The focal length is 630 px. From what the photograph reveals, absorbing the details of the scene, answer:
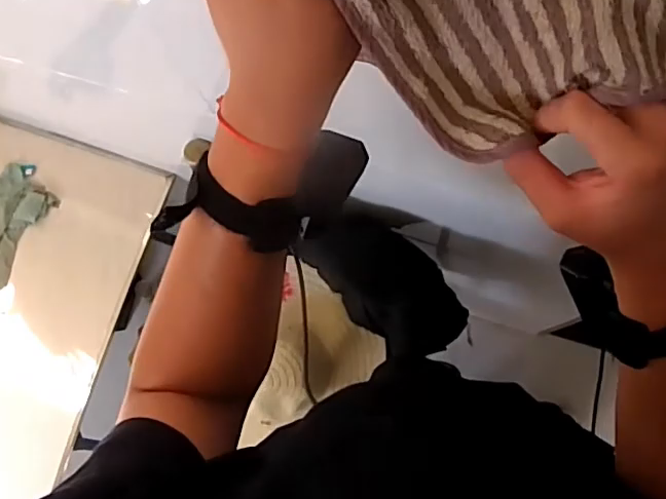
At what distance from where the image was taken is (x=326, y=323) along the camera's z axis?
1108mm

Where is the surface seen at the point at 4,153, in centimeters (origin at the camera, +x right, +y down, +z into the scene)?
(-68.3, -18.9, 117.3)

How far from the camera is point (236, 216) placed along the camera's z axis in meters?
0.349

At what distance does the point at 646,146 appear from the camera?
0.881 ft

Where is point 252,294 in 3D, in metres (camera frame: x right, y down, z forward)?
(-0.049, 0.028, 0.384)

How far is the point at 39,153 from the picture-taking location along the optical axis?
1183 millimetres

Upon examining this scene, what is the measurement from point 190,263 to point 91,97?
0.961 meters

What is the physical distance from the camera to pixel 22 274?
1.134m

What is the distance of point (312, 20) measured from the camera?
273mm

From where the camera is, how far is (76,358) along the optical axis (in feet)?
3.646

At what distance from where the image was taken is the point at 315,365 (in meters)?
1.081

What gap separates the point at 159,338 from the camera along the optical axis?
396 millimetres

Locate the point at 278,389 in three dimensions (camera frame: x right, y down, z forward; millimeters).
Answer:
(-87, 229, 1012)
